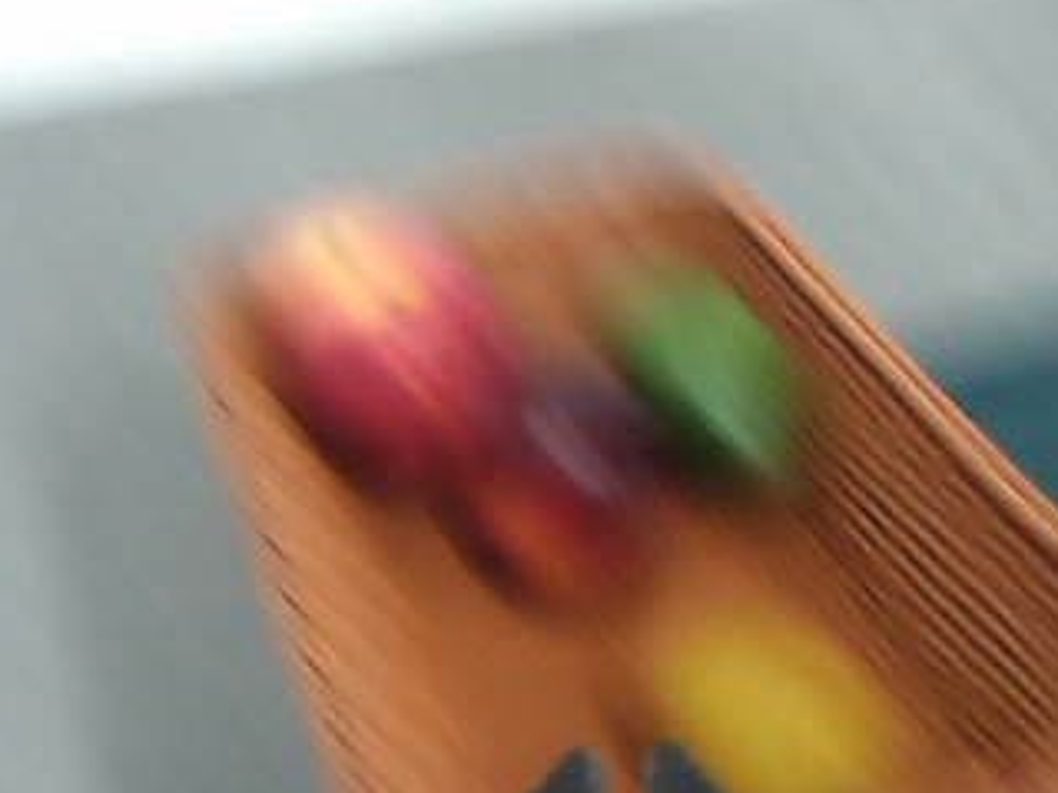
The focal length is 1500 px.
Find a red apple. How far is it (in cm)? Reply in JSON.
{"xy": [383, 326], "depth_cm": 44.9}
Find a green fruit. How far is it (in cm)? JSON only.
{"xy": [708, 363], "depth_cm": 45.6}
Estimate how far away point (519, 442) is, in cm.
42.7
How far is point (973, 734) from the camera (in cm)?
40.6
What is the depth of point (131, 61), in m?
0.74
